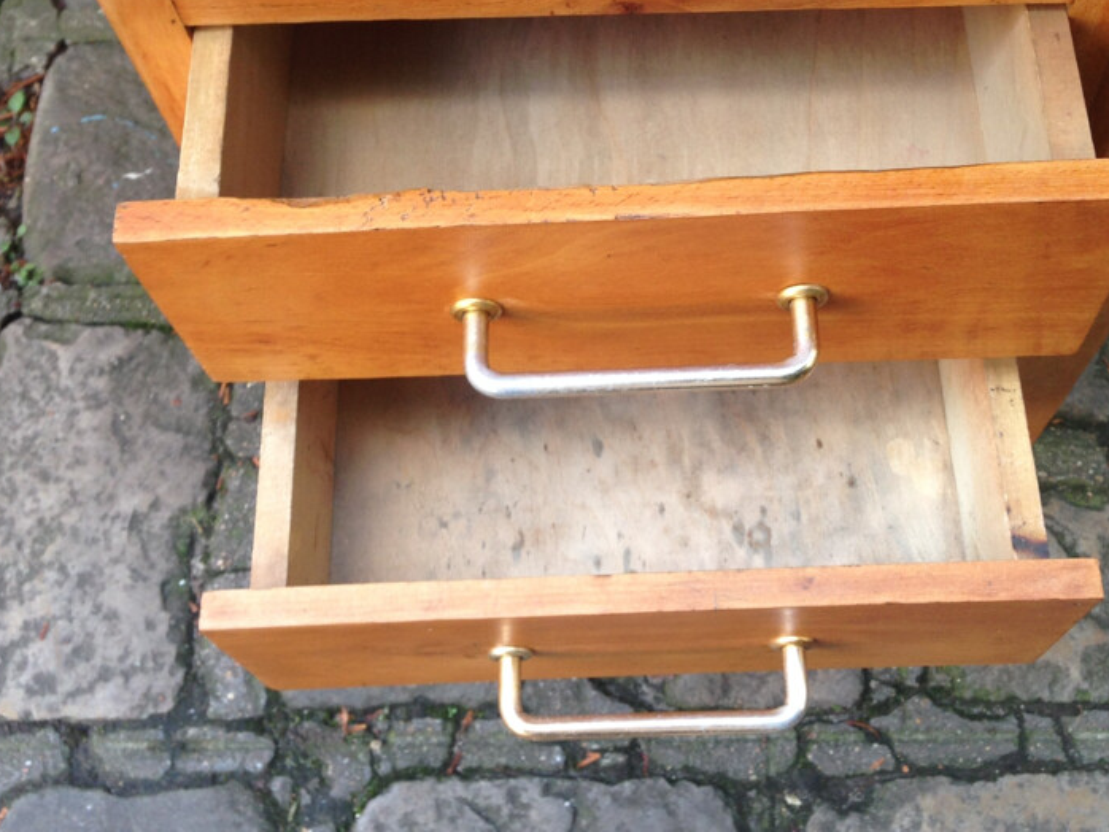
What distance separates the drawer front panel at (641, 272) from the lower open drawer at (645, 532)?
17.5 centimetres
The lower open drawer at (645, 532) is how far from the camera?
86.3 centimetres
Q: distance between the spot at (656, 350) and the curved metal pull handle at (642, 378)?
5.6 centimetres
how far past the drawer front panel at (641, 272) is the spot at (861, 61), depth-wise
15.9 centimetres
